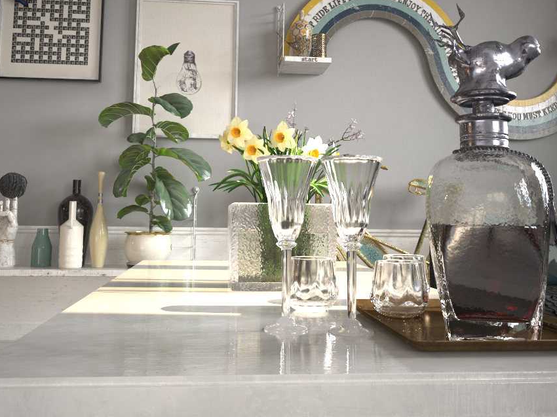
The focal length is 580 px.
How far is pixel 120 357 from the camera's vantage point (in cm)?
61

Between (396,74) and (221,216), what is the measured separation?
1314 mm

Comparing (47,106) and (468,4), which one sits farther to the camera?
(468,4)

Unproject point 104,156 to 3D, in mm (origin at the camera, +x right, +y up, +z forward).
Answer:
(-961, 285, 3169)

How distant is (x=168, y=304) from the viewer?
97cm

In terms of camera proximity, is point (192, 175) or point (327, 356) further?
point (192, 175)

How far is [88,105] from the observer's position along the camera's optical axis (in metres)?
3.16

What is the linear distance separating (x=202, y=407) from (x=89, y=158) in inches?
111

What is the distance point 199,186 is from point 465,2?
1.94m

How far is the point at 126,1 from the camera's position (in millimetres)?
3194

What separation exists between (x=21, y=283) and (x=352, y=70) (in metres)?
2.18

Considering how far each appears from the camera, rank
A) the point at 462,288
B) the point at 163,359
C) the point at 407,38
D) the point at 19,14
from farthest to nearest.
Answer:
1. the point at 407,38
2. the point at 19,14
3. the point at 462,288
4. the point at 163,359

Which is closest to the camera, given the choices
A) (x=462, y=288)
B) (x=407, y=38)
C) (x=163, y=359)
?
(x=163, y=359)

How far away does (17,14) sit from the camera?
3.10 metres

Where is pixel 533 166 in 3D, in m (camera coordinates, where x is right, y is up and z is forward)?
(0.30, 0.05, 0.69)

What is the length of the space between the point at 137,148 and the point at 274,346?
8.38 feet

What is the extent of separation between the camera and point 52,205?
3136mm

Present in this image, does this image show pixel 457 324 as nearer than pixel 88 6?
Yes

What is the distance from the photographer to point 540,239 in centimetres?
68

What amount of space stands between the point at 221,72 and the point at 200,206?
0.77 metres

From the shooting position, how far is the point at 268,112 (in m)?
3.28

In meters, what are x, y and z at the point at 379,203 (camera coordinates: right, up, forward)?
(0.58, 0.03, 3.35)

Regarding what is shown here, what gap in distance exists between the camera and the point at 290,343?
2.27 feet
